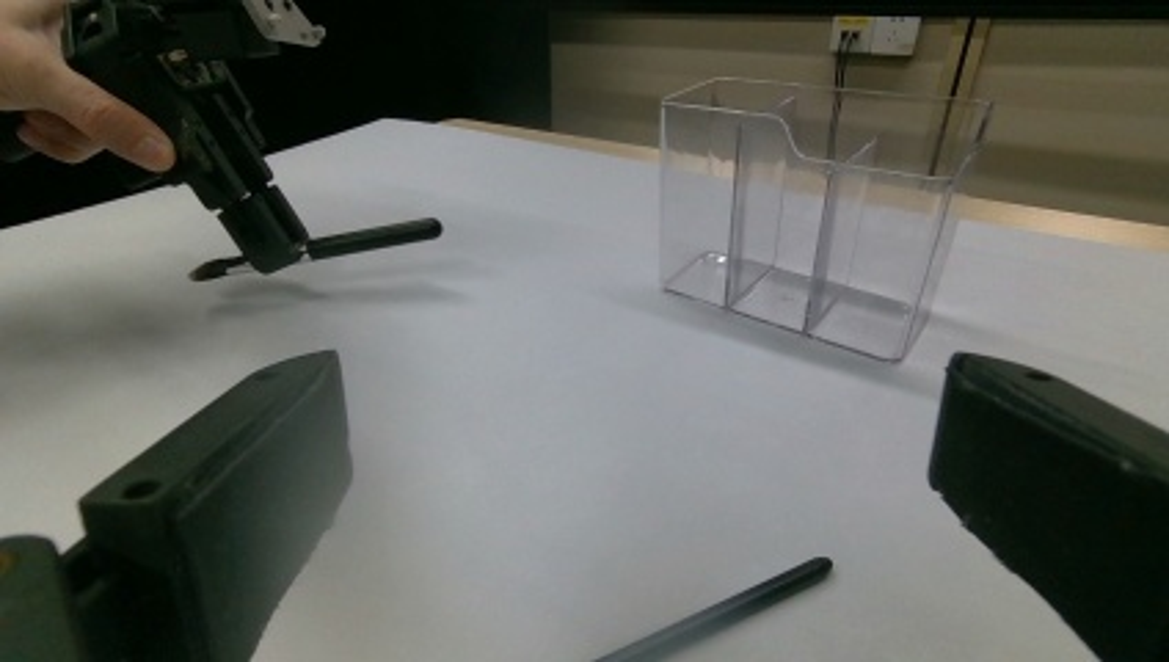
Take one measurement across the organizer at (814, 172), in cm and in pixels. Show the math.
Physical span ≈ 11.9 cm
Opposite edges: (806, 336), (828, 88)
Apparent span = √((828 - 806)² + (336 - 88)²) = 249 px
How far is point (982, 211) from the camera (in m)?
0.44
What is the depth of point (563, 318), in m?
0.31
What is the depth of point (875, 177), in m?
0.23
